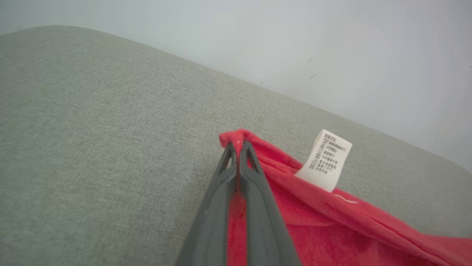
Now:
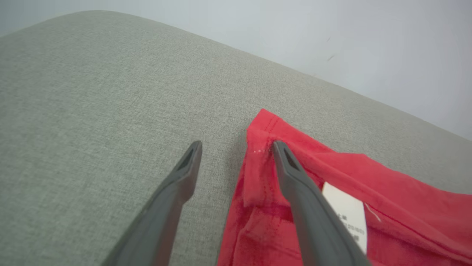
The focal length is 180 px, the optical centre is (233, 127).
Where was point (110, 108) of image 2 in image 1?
[43, 170]
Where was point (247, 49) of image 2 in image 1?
[228, 66]
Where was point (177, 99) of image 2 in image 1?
[132, 150]
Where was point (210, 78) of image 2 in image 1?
[176, 117]
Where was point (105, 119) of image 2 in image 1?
[35, 186]
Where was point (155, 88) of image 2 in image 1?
[106, 135]
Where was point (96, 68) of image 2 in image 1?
[36, 110]
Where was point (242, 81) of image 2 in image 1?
[214, 117]
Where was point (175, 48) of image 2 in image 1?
[140, 76]
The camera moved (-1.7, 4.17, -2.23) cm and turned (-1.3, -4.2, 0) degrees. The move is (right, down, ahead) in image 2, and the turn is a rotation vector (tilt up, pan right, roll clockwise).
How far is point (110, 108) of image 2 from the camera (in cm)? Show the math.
Match in image 1: (43, 170)
Lens distortion: too large to triangulate
Estimated depth ≈ 14.6 cm
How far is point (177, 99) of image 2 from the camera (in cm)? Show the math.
Match in image 1: (132, 150)
Lens distortion: small
Corrected for the turn = (132, 150) rotated by (1.3, 4.2, 0) degrees = (149, 145)
Shift in y = 145 - 99 = 46 px
Pixels from centre = 145 - 127 = 18 px
Depth = (focal length × move down - pixels from centre × move ahead) / shift = (180 × 4.17 - 18 × (-2.23)) / 46 = (750.6 - (-40.14)) / 46 = 790.74 / 46 = 17.2 cm
